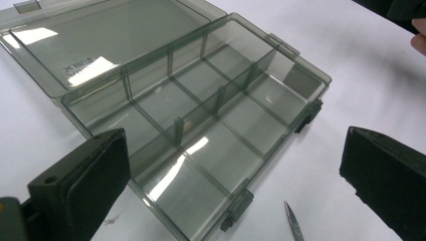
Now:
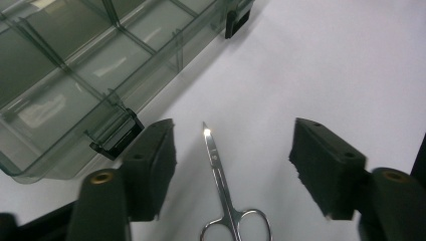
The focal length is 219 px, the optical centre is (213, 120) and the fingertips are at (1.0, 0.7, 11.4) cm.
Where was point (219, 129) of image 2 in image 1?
[297, 207]
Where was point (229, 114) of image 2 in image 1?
[304, 196]
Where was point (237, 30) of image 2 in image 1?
[303, 127]
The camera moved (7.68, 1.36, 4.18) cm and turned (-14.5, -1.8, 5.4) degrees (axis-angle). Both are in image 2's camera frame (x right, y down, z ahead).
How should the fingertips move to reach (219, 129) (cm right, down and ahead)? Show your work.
Match in image 1: (297, 207)
Lens distortion: small
Corrected for the turn = (297, 207) rotated by (14.5, 1.8, -5.4) degrees = (305, 140)
Parallax in x = 305 - 219 = 86 px
Pixels from centre = 305 - 213 = 92 px
Depth = (focal length · move right - pixels from centre · move ahead) / parallax = (219 · 7.68 - 92 · 4.18) / 86 = (1681.92 - 384.56) / 86 = 1297.36 / 86 = 15.1 cm
Right of the camera = (x - centre x) · depth / focal length = (219 - 213) · 15.1 / 219 = 0.4 cm
Down from the camera = (y - centre y) · depth / focal length = (129 - 120) · 15.1 / 219 = 0.6 cm
From the fingertips = (right, down, depth) - fingertips = (0.4, 0.6, 15.1) - (1.0, 0.7, 11.4) = (-0.6, -0.1, 3.7) cm
Between the fingers? no
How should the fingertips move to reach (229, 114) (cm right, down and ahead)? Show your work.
Match in image 1: (304, 196)
Lens distortion: small
Corrected for the turn = (304, 196) rotated by (14.5, 1.8, -5.4) degrees = (312, 130)
Parallax in x = 312 - 229 = 83 px
Pixels from centre = 312 - 213 = 99 px
Depth = (focal length · move right - pixels from centre · move ahead) / parallax = (219 · 7.68 - 99 · 4.18) / 83 = (1681.92 - 413.82) / 83 = 1268.1 / 83 = 15.3 cm
Right of the camera = (x - centre x) · depth / focal length = (229 - 213) · 15.3 / 219 = 1.1 cm
Down from the camera = (y - centre y) · depth / focal length = (114 - 120) · 15.3 / 219 = -0.4 cm
From the fingertips = (right, down, depth) - fingertips = (1.1, -0.4, 15.3) - (1.0, 0.7, 11.4) = (0.1, -1.1, 3.9) cm
Between the fingers? no
